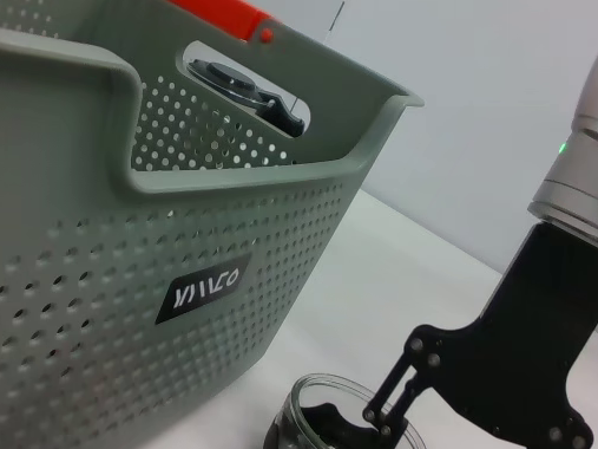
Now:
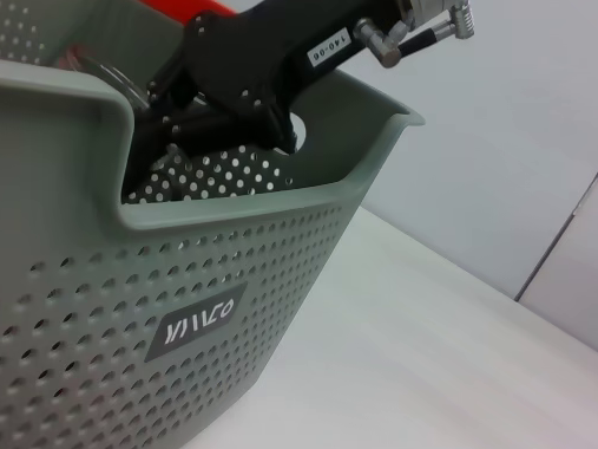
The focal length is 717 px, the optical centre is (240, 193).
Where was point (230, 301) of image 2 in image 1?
[235, 271]
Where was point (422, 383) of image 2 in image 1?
hidden
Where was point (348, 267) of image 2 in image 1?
[356, 252]
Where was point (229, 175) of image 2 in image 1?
[237, 158]
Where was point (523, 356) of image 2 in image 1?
hidden
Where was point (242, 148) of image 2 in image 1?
[249, 132]
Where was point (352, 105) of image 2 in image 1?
[354, 89]
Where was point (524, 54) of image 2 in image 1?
[531, 42]
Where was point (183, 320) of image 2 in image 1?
[190, 286]
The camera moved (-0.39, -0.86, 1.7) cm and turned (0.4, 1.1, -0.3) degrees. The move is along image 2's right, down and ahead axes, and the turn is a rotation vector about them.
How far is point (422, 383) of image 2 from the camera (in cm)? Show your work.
Same point in image 1: hidden, so can't triangulate
Estimated depth ≈ 55.9 cm
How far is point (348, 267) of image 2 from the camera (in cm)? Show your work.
Same point in image 1: (356, 252)
Lens distortion: small
Corrected for the turn = (356, 252) rotated by (-0.4, -1.1, 0.3) degrees = (342, 257)
Parallax in y = 257 − 267 = -10 px
Pixels from centre = 257 − 193 = 64 px
Depth = (focal length × move down − pixels from centre × move ahead) ÷ parallax = (717 × (-0.86) − 64 × 1.7) ÷ (-10) = (-616.62 − 108.8) ÷ (-10) = -725.42 ÷ (-10) = 72.5 cm
